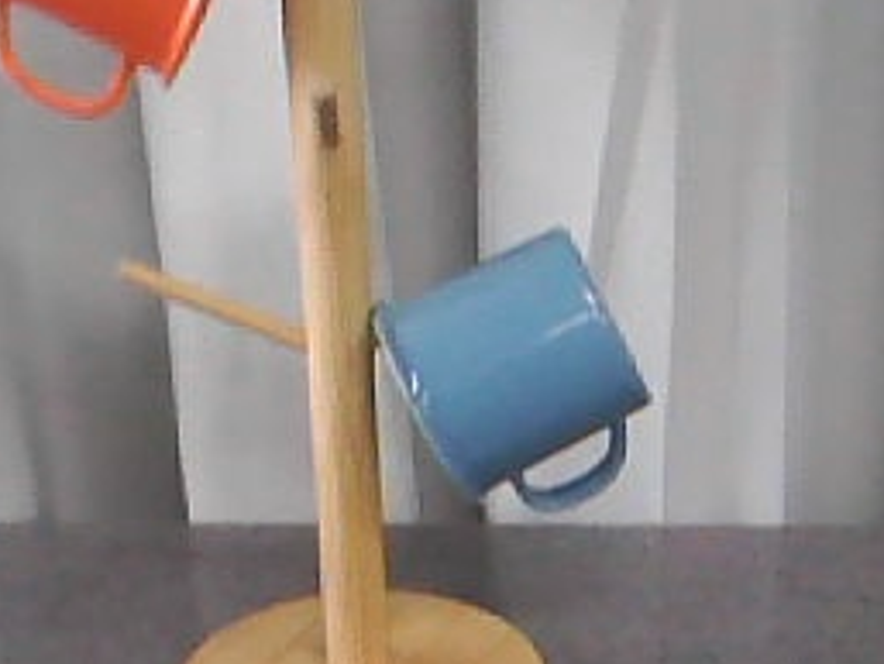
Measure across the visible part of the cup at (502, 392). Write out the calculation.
Actual size ≈ 6.8 cm
Endpoints: (423, 433), (620, 334)
Apparent size = √((620 − 423)² + (433 − 334)²) = 220 px
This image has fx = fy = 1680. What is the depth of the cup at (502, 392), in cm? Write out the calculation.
Depth = focal length × actual size ÷ apparent size = 1680 × 6.8 ÷ 220 = 51.9 cm
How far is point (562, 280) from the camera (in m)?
0.517
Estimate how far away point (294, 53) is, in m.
0.487
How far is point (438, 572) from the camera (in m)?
0.690
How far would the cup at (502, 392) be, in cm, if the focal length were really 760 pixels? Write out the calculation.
Depth = focal length × actual size ÷ apparent size = 760 × 6.8 ÷ 220 = 23.5 cm
